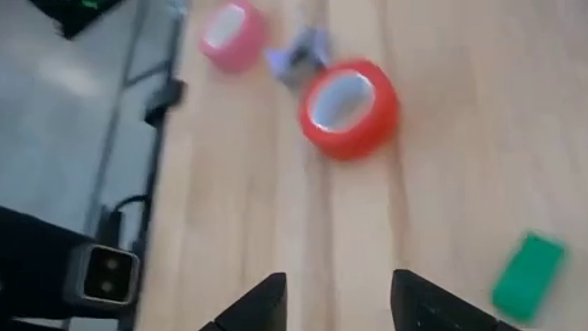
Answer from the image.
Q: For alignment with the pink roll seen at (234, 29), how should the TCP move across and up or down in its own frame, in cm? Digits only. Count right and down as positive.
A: -6.8, -9.0
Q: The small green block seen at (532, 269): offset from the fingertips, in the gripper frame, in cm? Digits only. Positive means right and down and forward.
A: 8.8, 2.3, 5.3
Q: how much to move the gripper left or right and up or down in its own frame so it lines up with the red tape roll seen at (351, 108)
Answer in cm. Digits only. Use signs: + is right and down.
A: 2.2, -3.3
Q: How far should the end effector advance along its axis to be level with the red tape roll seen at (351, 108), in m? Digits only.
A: 0.163
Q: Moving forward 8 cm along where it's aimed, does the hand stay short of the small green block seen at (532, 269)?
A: No
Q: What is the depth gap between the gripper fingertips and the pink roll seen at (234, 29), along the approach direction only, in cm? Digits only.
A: 28.2
